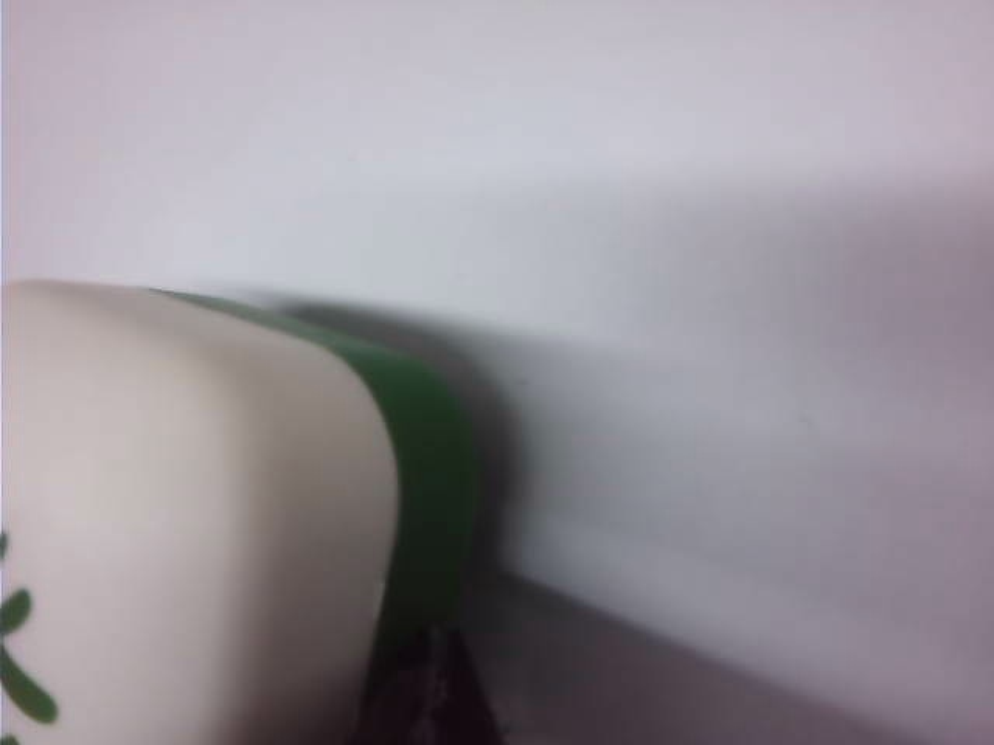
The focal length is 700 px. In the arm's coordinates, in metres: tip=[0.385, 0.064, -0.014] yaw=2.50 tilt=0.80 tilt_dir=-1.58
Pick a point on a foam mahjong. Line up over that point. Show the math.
Foam mahjong: pixel (188, 514)
Going straight down, the gripper lands at: (439, 644)
Error right in the picture: about -0.009 m
Error up in the picture: about 0.019 m
Picture right, in the arm's axes = (cos(yaw), sin(yaw)) = (cos(2.50), sin(2.50)) = (-0.801, 0.598)
Picture up, in the arm's axes = (-sin(yaw), cos(yaw)) = (-0.598, -0.801)
Move = error right * picture right + error up * picture up = -0.009 * (-0.801, 0.598) + 0.019 * (-0.598, -0.801) = (-0.004, -0.021) m
Goal = tip + move = (0.385, 0.064) + (-0.004, -0.021) = (0.381, 0.043) m
Distance to move = sqrt((-0.004)^2 + (-0.021)^2) = 0.021 m
Lined up already (within 0.02 m)? 0.021 >= 0.02, so no
